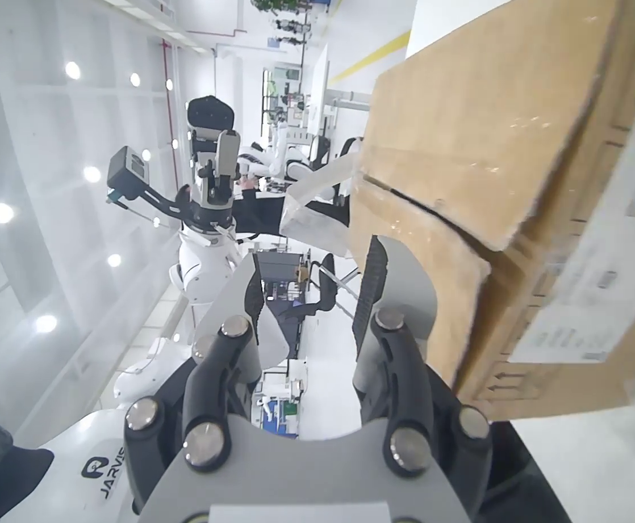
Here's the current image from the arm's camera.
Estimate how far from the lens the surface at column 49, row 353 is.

431.5 centimeters

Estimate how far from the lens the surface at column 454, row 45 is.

16.8 centimeters

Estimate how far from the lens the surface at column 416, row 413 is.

6.5 centimeters

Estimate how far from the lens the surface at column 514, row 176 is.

12.0 centimeters

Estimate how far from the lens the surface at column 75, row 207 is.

473.1 centimeters

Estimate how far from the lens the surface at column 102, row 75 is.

493.8 centimeters

